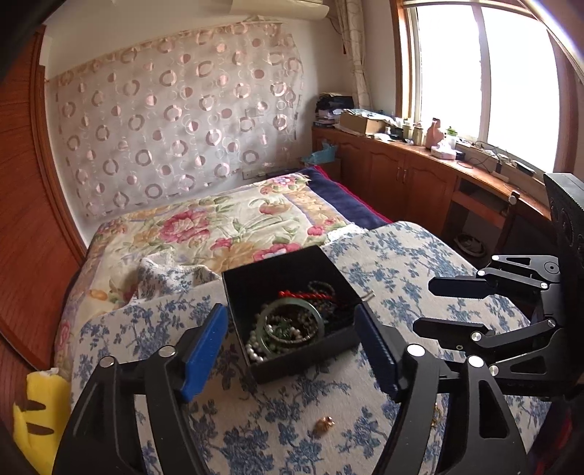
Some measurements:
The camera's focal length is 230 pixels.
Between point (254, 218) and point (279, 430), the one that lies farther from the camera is point (254, 218).
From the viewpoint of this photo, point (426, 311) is 25.8cm away.
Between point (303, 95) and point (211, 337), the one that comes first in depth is point (211, 337).
